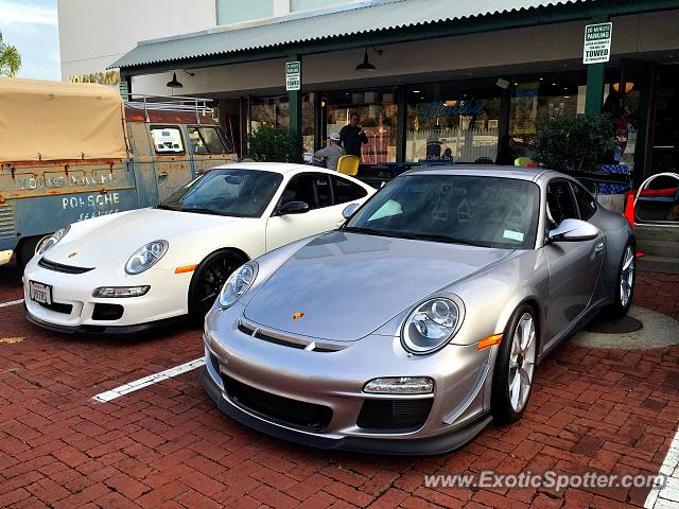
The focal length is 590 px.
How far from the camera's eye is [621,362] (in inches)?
176

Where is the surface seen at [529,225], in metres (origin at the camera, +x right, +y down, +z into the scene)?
(1.27, -0.19, 3.92)

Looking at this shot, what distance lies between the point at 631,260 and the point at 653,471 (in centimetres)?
300

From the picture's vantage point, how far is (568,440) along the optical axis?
3295 millimetres

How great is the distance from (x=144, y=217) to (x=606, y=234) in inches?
162

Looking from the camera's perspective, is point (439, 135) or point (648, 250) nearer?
point (648, 250)

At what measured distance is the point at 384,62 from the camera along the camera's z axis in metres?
13.8

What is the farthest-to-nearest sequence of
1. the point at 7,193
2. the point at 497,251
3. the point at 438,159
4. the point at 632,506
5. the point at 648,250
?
the point at 438,159 > the point at 648,250 > the point at 7,193 > the point at 497,251 > the point at 632,506

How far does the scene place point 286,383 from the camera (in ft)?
9.53

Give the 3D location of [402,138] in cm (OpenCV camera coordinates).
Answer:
(163, -300, 1523)

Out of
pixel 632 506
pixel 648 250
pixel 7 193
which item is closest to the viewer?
pixel 632 506

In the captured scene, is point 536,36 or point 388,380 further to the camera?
point 536,36

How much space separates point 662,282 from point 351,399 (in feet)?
18.3

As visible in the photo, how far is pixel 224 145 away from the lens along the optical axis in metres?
9.02

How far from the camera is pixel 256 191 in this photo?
18.9ft

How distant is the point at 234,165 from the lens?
622cm

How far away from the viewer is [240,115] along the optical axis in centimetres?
1906

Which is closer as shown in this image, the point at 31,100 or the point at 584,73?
the point at 31,100

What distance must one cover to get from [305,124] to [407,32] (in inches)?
300

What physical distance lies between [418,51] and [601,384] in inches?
420

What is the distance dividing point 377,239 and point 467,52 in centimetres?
968

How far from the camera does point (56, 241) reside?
17.9 feet

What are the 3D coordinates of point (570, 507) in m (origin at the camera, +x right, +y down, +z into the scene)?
(1.05, 1.15, 2.68)
